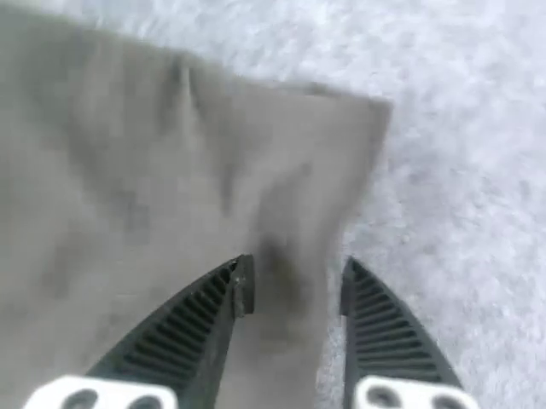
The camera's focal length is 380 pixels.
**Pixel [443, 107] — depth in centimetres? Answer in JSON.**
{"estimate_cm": 19.0}

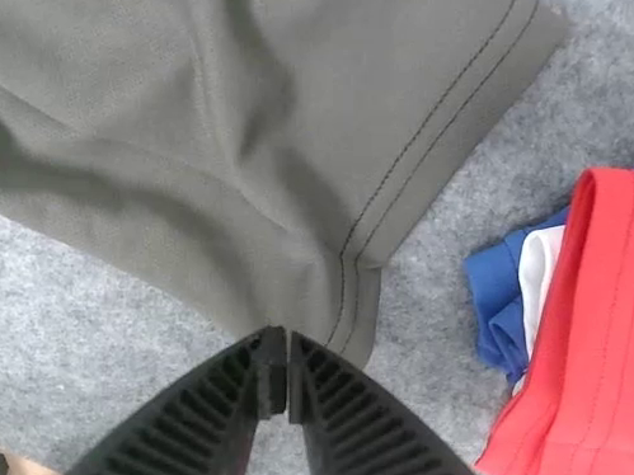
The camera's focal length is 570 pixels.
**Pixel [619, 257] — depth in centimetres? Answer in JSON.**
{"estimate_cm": 16.9}

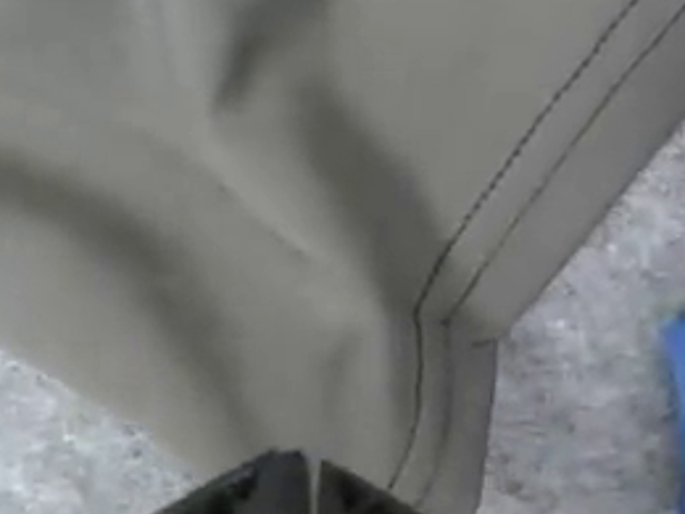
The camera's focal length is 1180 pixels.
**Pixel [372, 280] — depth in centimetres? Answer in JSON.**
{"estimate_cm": 21.6}

